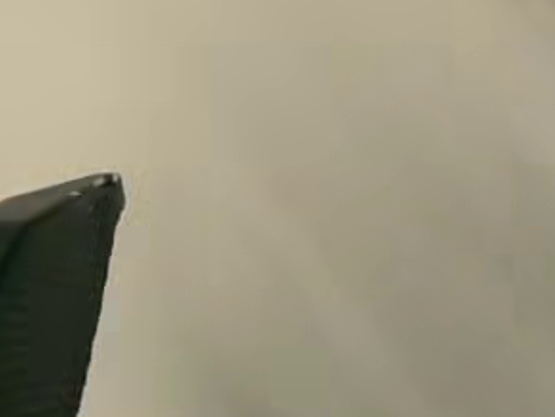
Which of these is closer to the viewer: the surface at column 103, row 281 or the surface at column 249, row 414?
the surface at column 103, row 281
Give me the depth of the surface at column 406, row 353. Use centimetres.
around 17 cm
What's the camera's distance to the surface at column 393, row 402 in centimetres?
around 17 cm
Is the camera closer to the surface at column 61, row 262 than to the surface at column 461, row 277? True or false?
true
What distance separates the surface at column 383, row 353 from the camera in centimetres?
around 17 cm
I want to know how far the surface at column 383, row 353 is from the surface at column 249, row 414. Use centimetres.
around 3 cm
